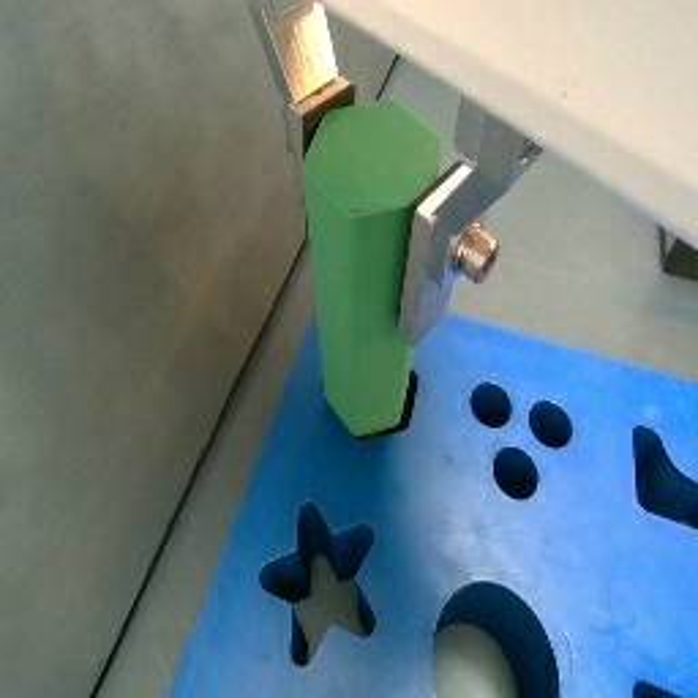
Report the point-to-point distance between the spot at pixel <91, 478> and the spot at pixel <344, 121>. Answer in centimeters.
17.1
Not the pixel distance, the real one: how far is the spot at pixel <628, 282> from the spot at pixel <633, 595> (centimeters)?
19.8
What's the range from the camera to the spot at pixel <118, 571> (centimeters)?
20.3
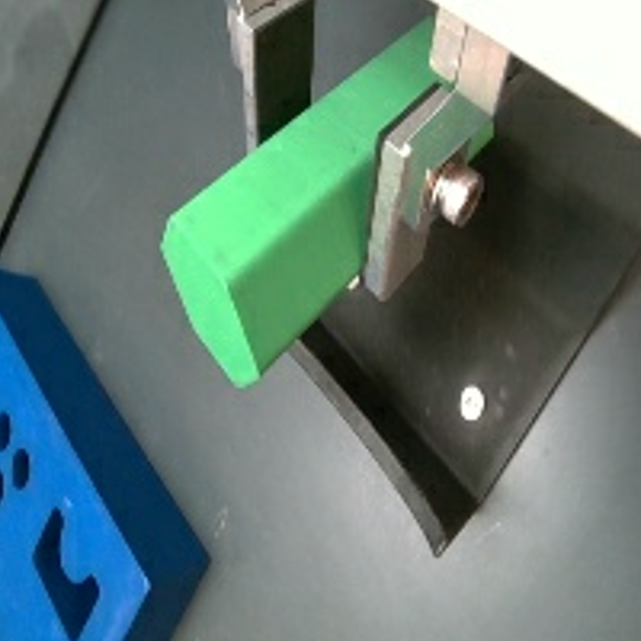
Report the point-to-point distance between the spot at pixel <543, 639> and the spot at pixel <629, 277>. Answer in centimeters.
12.0
Not the pixel distance, the real one: how far is the spot at pixel <177, 629> from the spot at pixel <184, 575> (centimeters)?
4.3
What's the range from the camera to the spot at pixel <623, 40> (centimeters)?
6.2
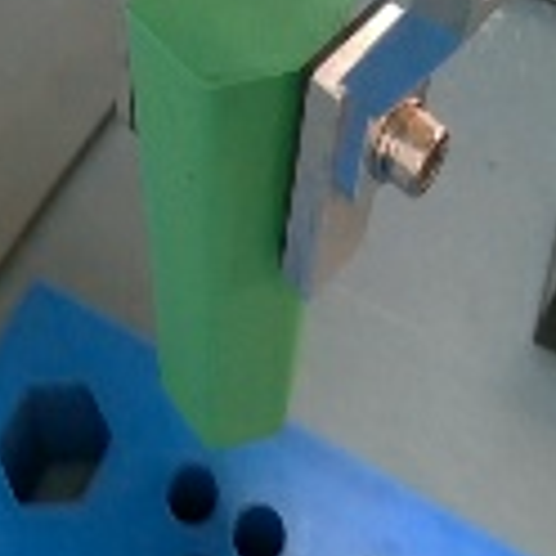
Report the point-to-point distance between the spot at pixel <69, 531> and the spot at pixel <468, 100>. Answer in centimeters.
32.3
Not the pixel distance, the real one: how far is the spot at pixel <24, 459> from the spot at pixel <387, 118> (centimeters)?
21.7
What's the range from the camera to the spot at pixel <495, 244> (centimeters)?
39.6
